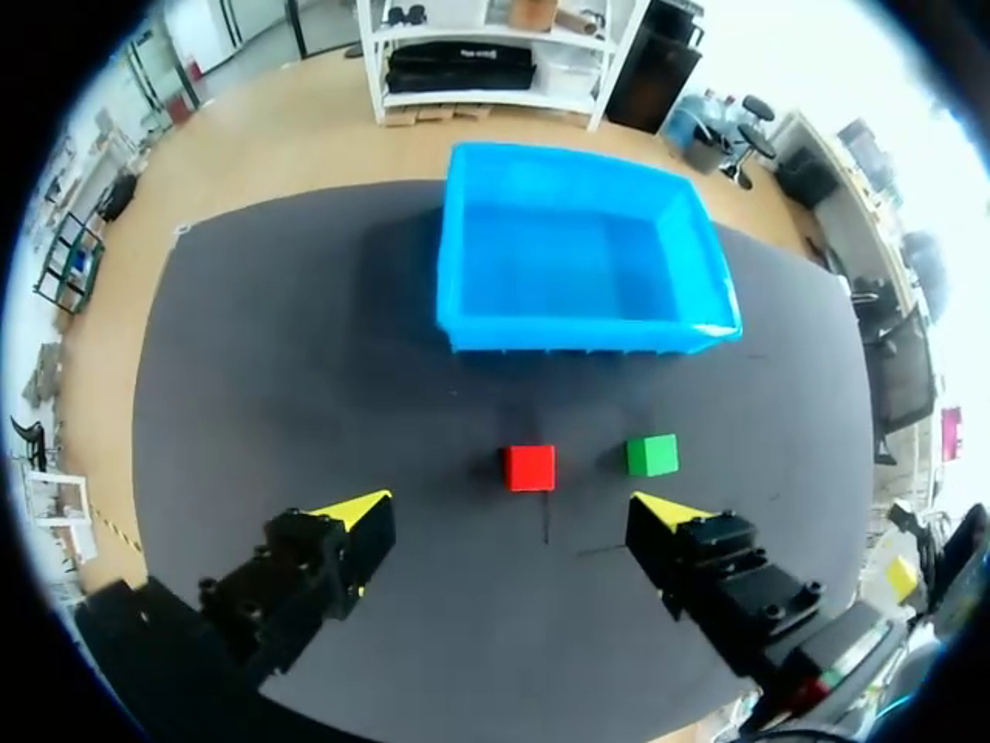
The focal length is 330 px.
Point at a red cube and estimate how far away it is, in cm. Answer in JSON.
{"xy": [531, 471], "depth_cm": 20.9}
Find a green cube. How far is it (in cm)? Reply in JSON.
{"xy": [652, 455], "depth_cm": 21.9}
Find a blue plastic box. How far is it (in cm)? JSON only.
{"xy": [576, 251], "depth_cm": 27.8}
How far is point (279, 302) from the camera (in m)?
0.24
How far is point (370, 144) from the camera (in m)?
1.14
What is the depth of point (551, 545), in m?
0.23
